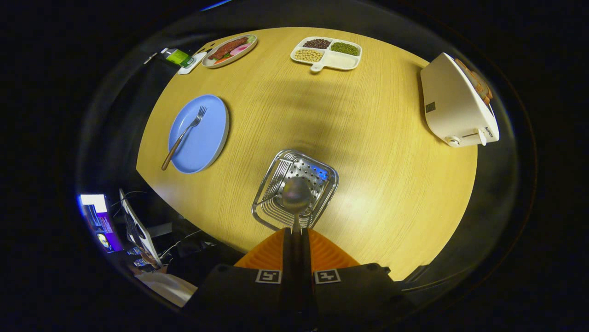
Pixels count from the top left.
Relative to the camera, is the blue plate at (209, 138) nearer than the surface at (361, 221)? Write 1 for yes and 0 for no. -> 0
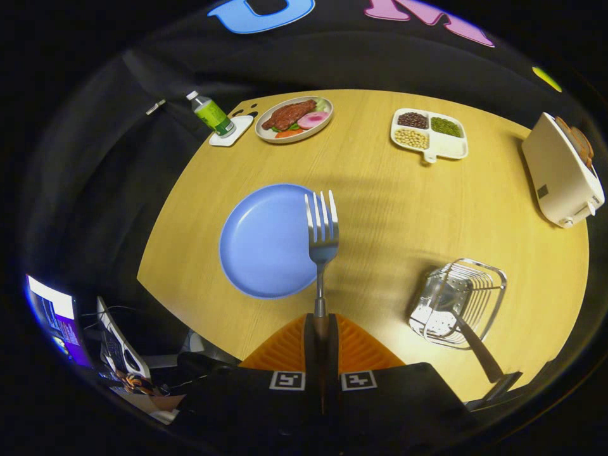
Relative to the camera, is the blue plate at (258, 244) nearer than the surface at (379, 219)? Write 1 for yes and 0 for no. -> 0
